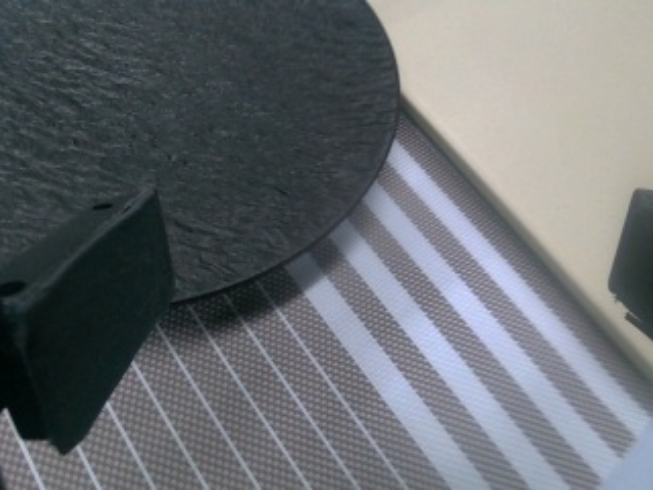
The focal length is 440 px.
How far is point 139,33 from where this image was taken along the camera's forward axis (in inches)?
8.25

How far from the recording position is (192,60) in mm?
207

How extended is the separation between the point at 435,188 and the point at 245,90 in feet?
0.315

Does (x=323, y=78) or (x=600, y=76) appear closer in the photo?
(x=323, y=78)

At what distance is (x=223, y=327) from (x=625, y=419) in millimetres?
157

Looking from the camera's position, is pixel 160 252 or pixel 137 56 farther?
pixel 137 56

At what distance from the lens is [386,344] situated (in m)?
0.167

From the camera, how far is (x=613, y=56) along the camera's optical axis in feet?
0.776

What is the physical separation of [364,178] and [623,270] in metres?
0.106

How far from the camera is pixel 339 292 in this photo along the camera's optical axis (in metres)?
0.174

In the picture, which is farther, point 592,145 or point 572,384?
point 592,145

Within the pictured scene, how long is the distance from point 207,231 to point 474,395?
0.116m

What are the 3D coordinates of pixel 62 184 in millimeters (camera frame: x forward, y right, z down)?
(177, -100, -23)

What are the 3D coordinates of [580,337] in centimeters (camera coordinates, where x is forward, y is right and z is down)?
(17.3, 10.4, 3.8)

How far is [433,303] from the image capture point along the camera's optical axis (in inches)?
6.88

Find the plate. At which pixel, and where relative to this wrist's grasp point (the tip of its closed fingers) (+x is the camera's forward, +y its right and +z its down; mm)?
[166,123], offset (87, -81, -47)

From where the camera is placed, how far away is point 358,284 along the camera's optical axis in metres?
0.176

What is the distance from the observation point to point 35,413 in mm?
61
